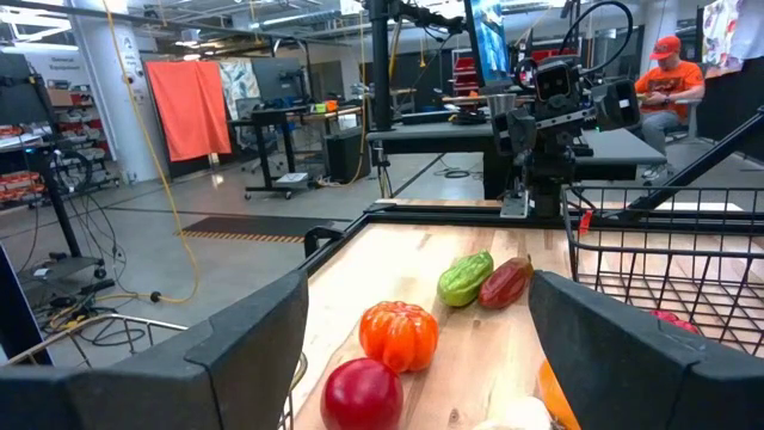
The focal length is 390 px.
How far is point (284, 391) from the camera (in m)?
0.089
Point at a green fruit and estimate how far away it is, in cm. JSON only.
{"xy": [460, 281], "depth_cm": 48.7}
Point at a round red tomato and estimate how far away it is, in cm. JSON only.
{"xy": [362, 398], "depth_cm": 30.1}
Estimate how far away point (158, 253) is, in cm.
316.9
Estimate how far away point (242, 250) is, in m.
3.088
